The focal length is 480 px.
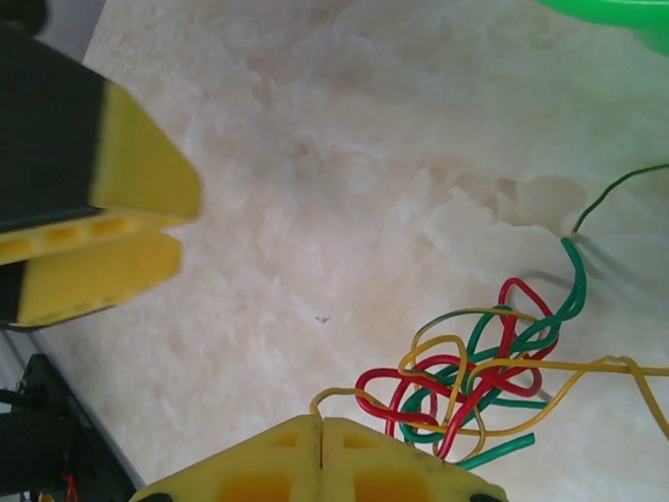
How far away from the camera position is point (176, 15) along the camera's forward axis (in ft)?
1.39

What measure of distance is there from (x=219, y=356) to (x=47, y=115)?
23.0 centimetres

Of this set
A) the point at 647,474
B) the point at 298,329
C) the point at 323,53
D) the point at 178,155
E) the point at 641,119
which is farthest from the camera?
the point at 323,53

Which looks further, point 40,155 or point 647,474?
point 647,474

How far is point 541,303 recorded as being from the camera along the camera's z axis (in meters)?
0.21

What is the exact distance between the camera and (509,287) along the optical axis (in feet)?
0.71

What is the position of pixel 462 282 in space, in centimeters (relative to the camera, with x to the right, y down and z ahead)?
(6.1, 1.5, 23.0)

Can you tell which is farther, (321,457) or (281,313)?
(281,313)

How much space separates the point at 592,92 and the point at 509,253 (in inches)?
3.09

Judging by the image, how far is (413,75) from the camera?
0.27 metres

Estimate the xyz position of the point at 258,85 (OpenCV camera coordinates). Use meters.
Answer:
(-0.055, -0.118, 0.341)

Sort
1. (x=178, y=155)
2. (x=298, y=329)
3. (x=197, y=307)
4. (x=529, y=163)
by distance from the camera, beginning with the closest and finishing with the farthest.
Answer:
(x=178, y=155), (x=529, y=163), (x=298, y=329), (x=197, y=307)

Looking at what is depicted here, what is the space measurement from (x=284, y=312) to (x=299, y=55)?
173mm

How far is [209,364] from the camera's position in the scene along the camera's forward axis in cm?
31.6

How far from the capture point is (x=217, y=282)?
1.075 ft

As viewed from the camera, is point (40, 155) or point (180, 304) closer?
point (40, 155)

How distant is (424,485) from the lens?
68 millimetres

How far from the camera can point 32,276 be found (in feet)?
0.56

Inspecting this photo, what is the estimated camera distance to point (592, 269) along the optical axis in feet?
0.65

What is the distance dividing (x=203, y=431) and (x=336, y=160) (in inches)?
7.70

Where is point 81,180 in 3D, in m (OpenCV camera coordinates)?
(-0.058, -0.016, 0.107)

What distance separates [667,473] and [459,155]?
158 mm

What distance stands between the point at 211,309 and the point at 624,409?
244 mm
